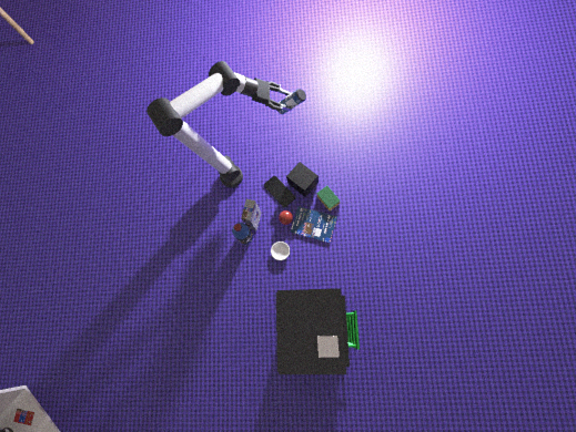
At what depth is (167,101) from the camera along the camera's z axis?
1203 mm

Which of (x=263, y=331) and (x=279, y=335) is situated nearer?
(x=279, y=335)

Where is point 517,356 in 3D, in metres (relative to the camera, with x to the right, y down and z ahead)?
(0.868, 0.533, 1.546)

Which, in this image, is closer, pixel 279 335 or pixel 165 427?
pixel 279 335

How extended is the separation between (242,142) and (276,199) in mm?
341

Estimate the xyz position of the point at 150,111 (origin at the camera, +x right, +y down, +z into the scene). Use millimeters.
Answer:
(-420, -320, 1188)

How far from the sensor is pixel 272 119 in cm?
190.5

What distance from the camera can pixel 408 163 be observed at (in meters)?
1.791

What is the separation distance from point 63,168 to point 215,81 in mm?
1083

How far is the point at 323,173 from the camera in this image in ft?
5.934

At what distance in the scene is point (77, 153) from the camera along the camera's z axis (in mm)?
1940

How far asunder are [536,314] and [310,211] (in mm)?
965

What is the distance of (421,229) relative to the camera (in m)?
1.705

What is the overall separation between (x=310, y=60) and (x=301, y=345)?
141.9 cm

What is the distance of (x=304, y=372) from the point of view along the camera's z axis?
3.646 ft

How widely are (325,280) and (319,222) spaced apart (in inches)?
10.07

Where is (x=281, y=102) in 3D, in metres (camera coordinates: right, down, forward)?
(-0.028, -0.456, 1.599)

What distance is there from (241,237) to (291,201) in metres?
0.302

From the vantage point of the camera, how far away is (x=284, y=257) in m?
1.702

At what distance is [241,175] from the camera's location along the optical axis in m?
1.802
